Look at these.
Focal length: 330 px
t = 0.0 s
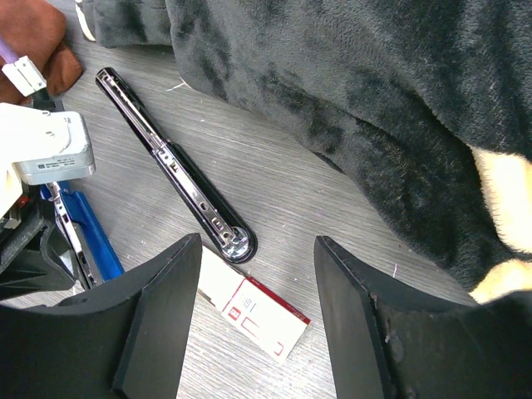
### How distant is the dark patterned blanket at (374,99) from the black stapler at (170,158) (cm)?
22.4

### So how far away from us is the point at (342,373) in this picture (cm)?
10.0

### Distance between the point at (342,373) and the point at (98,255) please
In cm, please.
31.4

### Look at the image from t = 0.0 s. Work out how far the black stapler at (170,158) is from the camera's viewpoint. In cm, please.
33.4

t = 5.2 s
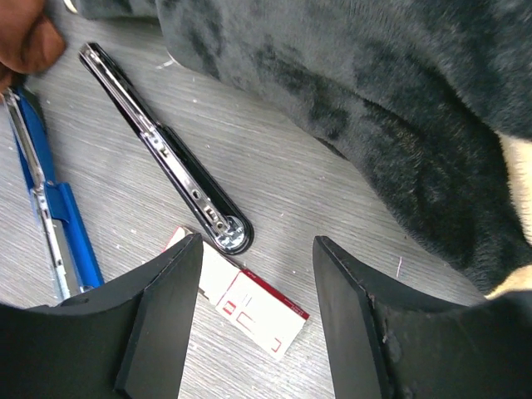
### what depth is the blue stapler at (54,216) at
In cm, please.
32.7

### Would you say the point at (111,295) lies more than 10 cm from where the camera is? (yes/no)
No

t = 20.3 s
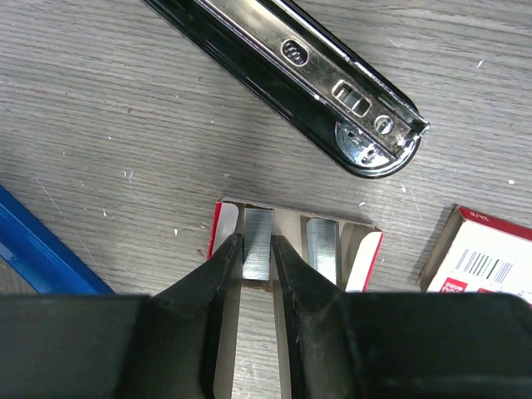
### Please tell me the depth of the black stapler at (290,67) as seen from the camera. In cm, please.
10.6

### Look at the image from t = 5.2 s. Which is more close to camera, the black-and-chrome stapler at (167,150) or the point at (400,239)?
point at (400,239)

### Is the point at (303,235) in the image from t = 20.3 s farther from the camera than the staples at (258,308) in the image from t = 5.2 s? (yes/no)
No

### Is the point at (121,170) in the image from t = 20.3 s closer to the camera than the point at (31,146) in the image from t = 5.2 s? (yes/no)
Yes

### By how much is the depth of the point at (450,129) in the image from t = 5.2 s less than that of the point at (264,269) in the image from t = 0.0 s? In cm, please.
17.1

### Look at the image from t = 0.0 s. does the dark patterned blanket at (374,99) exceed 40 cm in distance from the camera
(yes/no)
No

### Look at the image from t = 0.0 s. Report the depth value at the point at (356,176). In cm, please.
19.7

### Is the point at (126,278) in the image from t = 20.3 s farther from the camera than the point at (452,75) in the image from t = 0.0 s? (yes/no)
Yes

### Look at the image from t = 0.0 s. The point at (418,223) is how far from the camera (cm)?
17.5

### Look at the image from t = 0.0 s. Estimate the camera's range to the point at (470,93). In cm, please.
13.3

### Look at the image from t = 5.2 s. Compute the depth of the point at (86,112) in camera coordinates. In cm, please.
37.5

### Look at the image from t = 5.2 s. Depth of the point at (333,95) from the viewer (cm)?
17.3

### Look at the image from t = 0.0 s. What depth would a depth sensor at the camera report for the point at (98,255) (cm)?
34.4

